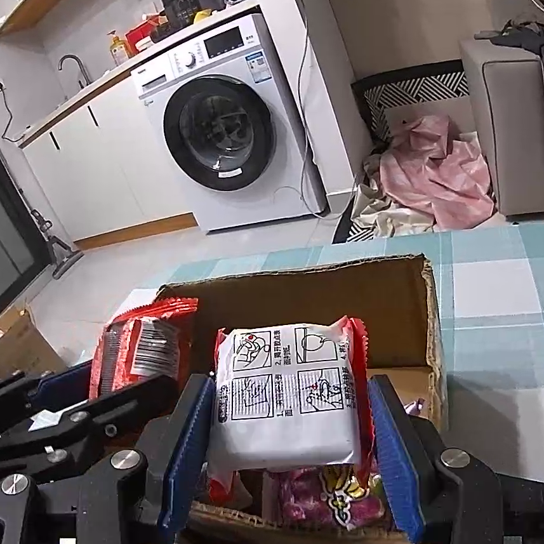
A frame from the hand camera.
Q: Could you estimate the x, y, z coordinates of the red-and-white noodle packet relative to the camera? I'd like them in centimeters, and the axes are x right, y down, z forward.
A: (0.1, 3.0, 10.6)
